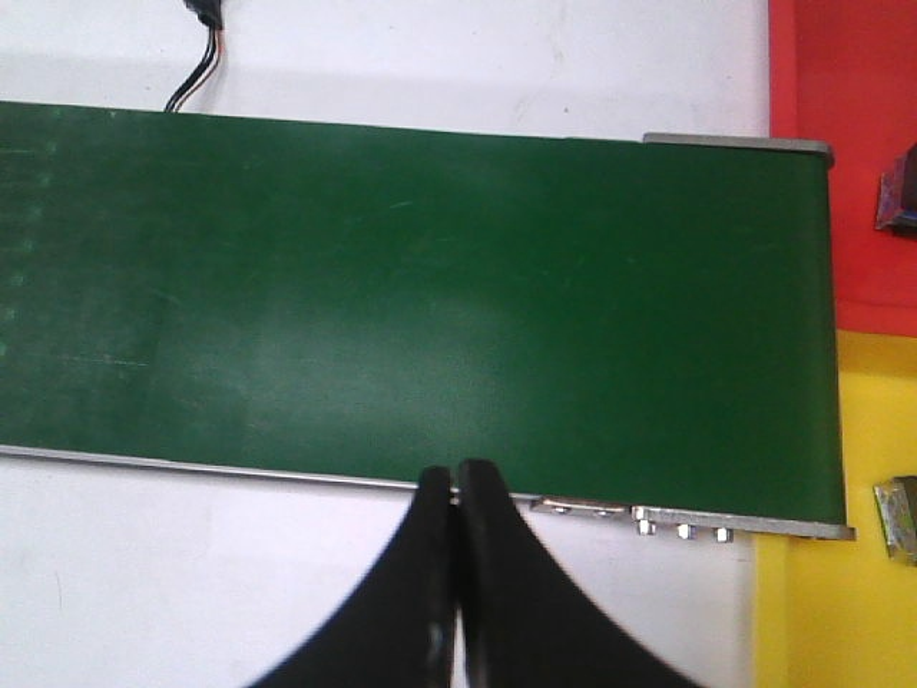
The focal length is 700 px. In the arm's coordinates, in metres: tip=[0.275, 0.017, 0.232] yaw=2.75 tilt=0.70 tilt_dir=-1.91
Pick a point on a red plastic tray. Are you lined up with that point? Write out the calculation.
Red plastic tray: at (841, 53)
Where the gripper would land if lowered vertically: (487, 551)
Offset right in the image ≈ 0.197 m
Offset up in the image ≈ 0.257 m
Image right, in the arm's axes = (cos(yaw), sin(yaw)) = (cos(2.75), sin(2.75)) = (-0.924, 0.382)
Image up, in the arm's axes = (-sin(yaw), cos(yaw)) = (-0.382, -0.924)
Move = offset right * image right + offset up * image up = 0.197 * (-0.924, 0.382) + 0.257 * (-0.382, -0.924) = (-0.280, -0.162) m
New position = tip + move = (0.275, 0.017) + (-0.280, -0.162) = (-0.005, -0.145) m
Distance to move = sqrt((-0.280)^2 + (-0.162)^2) = 0.323 m
Lined up (within 0.02 m)? 0.323 >= 0.02, so no
